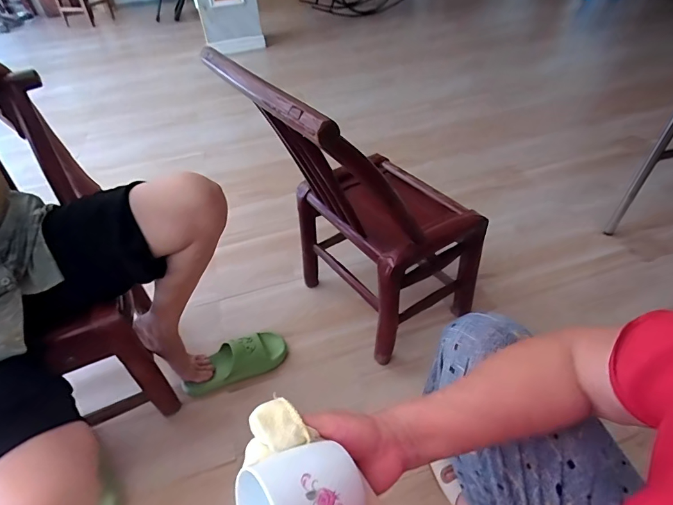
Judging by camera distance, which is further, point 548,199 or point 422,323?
point 548,199

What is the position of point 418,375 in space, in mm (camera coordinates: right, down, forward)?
(193, 289, 906)

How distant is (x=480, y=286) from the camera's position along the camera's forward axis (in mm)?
1065

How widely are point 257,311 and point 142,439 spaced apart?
0.42 m

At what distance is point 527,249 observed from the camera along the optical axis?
44.18 inches

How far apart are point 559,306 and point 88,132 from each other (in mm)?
2301

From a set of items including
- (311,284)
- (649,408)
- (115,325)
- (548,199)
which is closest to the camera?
(649,408)

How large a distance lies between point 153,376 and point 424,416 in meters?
0.62

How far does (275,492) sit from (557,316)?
967 millimetres

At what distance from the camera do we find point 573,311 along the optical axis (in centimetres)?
101.6

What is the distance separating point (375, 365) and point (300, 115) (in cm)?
63.4

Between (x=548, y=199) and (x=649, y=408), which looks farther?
(x=548, y=199)

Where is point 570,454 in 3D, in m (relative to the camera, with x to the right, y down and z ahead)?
(0.238, 0.206, 0.395)

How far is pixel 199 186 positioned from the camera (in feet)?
2.07

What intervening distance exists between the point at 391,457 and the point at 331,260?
0.64 meters

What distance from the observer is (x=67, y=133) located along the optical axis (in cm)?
201.3

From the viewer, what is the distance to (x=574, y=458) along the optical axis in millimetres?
393

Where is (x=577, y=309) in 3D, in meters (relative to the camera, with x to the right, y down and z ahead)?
(0.634, 0.151, 1.015)

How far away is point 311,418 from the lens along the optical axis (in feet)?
1.18

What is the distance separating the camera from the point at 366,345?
95.5cm

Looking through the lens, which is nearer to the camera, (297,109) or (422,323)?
(297,109)

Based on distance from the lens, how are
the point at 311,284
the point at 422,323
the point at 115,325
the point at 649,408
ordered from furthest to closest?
the point at 311,284 → the point at 422,323 → the point at 115,325 → the point at 649,408

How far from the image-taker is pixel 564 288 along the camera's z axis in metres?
1.04
